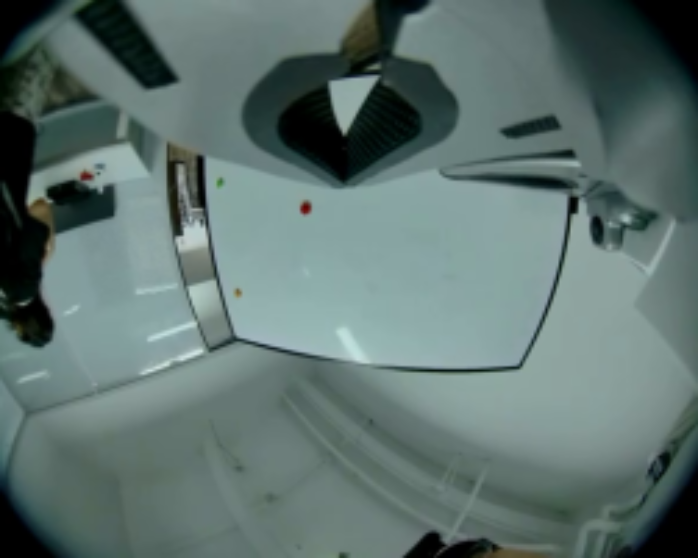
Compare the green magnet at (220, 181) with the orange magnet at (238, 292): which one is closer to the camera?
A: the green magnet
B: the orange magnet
A: the green magnet
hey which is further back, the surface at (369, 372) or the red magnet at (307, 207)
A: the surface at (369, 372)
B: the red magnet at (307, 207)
A: the surface at (369, 372)
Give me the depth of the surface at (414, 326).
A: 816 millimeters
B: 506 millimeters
B: 506 millimeters
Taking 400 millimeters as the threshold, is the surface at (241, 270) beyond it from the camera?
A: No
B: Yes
B: Yes
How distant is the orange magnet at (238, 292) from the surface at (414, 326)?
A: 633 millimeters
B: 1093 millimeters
A: 633 millimeters
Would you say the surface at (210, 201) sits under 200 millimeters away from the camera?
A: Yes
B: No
B: No
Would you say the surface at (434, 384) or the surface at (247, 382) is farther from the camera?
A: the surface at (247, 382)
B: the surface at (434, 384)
A: the surface at (247, 382)
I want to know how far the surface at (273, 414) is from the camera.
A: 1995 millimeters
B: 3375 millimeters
A: 1995 millimeters
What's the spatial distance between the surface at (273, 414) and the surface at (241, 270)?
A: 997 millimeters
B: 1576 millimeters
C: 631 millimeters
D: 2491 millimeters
D: 2491 millimeters
